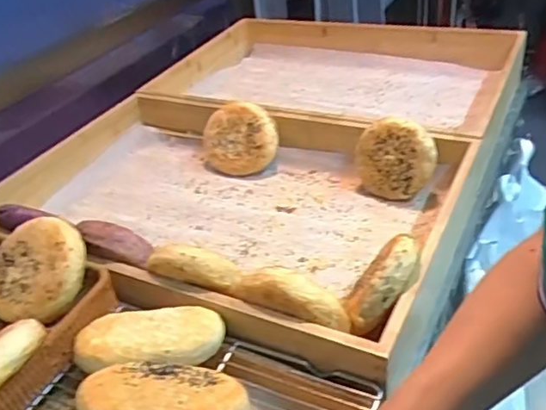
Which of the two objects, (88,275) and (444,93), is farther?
(444,93)

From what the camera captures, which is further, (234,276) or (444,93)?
(444,93)

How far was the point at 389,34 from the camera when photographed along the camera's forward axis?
3.667 ft

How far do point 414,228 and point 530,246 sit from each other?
33.7 cm

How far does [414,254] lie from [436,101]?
25.14 inches

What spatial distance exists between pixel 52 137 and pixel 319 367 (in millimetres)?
983

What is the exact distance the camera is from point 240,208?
836mm

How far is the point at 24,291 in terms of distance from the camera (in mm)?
587

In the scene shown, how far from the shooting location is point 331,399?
50.1 cm

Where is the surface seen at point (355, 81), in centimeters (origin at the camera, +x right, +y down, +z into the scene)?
(16.7, -25.0, 115.4)

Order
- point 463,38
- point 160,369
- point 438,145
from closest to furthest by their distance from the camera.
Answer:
1. point 160,369
2. point 438,145
3. point 463,38

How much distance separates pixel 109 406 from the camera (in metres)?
0.478

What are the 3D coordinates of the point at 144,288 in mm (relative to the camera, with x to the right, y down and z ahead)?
(-141, 92, 614)

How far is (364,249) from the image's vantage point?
28.38 inches

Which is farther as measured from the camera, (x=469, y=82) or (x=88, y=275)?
(x=469, y=82)

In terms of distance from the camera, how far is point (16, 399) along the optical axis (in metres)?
0.514

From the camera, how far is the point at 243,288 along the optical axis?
1.816 feet

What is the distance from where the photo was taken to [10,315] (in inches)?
23.21

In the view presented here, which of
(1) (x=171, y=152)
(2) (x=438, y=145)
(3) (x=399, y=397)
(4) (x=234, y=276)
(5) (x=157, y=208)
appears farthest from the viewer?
(1) (x=171, y=152)

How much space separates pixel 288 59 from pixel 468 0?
1.001 meters

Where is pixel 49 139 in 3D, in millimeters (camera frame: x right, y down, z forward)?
(-511, -150, 1286)

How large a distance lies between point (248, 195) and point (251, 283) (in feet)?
1.081

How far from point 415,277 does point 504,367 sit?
176 mm
